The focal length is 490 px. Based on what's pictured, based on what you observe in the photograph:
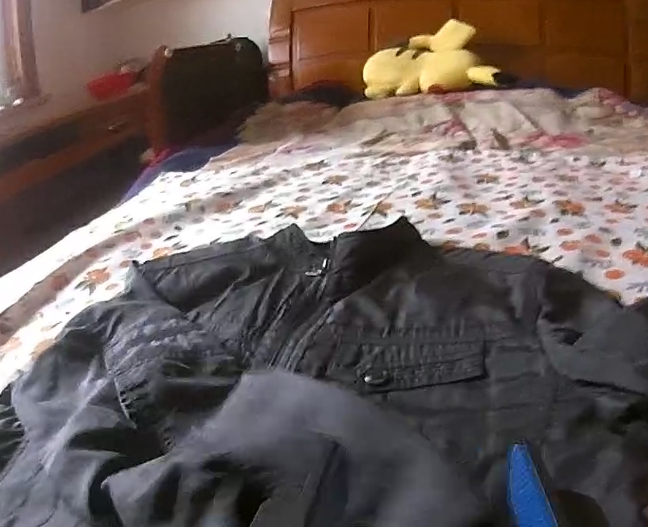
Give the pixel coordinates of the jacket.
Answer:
[400, 340]

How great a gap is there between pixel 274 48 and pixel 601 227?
5.546 ft

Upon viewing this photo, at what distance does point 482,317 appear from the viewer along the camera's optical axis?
14.70 inches

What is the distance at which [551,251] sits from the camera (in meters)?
0.50

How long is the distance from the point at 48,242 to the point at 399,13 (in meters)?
1.47

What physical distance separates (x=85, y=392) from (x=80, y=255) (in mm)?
359

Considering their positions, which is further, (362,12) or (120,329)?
(362,12)

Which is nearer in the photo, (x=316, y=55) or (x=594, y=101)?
(x=594, y=101)

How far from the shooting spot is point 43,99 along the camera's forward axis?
1.79m

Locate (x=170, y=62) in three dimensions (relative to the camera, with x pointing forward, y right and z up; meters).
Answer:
(1.263, -0.456, 0.572)

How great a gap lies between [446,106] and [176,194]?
2.723 ft

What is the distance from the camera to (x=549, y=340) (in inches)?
12.52

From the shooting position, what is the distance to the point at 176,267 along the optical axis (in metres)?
0.54

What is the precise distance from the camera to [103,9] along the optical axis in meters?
2.01

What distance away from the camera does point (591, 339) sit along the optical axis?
0.974 ft

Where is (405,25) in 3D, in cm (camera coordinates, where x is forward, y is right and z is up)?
(168.5, 26.2, 91.0)

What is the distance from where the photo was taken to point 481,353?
0.33 metres

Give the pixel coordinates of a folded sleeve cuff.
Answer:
(304, 459)

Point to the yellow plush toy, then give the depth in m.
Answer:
(431, 66), 1.528 m

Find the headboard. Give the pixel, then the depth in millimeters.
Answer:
(463, 14), 1603 millimeters
